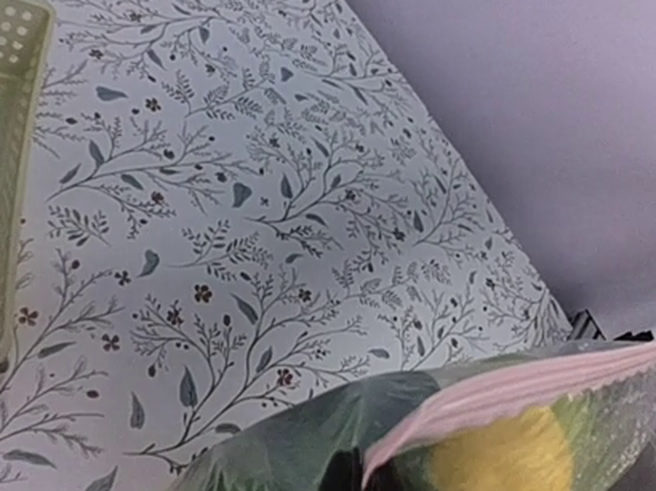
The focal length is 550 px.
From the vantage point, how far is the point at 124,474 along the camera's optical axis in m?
0.327

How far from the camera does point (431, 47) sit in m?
0.887

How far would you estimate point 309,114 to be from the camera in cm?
65.5

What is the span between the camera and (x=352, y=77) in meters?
0.771

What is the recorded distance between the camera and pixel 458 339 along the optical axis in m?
0.608

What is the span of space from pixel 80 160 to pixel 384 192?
36.8 cm

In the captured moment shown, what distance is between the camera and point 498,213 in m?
0.880

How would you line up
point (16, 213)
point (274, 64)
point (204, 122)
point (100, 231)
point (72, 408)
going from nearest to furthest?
point (16, 213)
point (72, 408)
point (100, 231)
point (204, 122)
point (274, 64)

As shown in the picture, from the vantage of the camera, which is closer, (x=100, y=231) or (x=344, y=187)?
(x=100, y=231)

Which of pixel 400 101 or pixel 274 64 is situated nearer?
pixel 274 64

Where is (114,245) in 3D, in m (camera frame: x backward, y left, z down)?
(-0.410, 0.169, 0.002)

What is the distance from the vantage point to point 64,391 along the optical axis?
0.331m

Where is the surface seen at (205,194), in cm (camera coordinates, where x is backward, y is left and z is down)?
(-49.2, 11.3, -4.6)

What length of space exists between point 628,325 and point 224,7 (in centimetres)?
77.8

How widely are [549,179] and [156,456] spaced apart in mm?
709

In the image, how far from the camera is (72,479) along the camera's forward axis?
0.304 metres

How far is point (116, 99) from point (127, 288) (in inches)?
7.66

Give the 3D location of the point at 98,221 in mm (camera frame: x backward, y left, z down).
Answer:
(-411, 184, -16)

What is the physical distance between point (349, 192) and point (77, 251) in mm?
327

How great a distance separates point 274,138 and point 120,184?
0.203 metres

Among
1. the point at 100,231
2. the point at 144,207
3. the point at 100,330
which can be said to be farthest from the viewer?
the point at 144,207

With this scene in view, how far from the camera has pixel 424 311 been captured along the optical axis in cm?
59.6

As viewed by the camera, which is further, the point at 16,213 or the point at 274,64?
the point at 274,64
